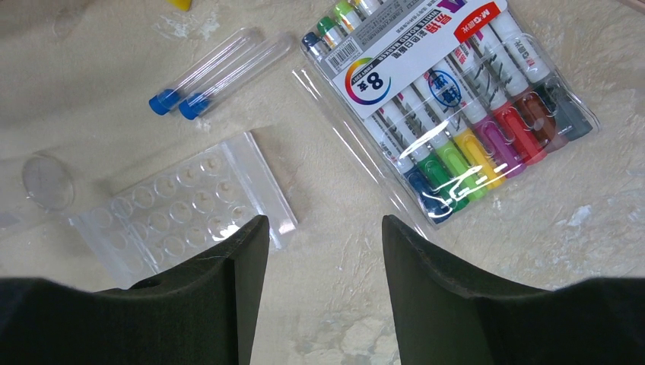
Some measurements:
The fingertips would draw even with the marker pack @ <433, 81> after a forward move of 8 centimetres.
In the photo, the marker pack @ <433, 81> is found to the right of the gripper.
